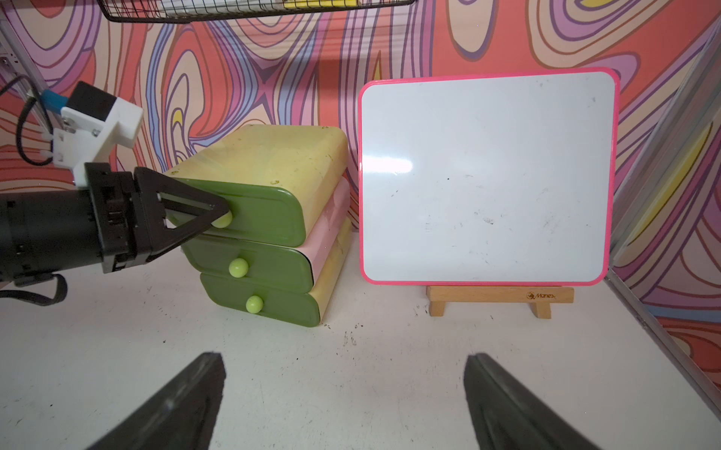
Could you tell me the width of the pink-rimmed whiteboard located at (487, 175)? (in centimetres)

Looks like 34.7 centimetres.

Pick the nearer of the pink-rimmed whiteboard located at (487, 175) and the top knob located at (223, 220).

That's the top knob.

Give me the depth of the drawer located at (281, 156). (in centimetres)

Depth: 32.2 centimetres.

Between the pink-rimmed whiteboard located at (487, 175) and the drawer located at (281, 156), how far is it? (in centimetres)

Just about 28.7 centimetres.

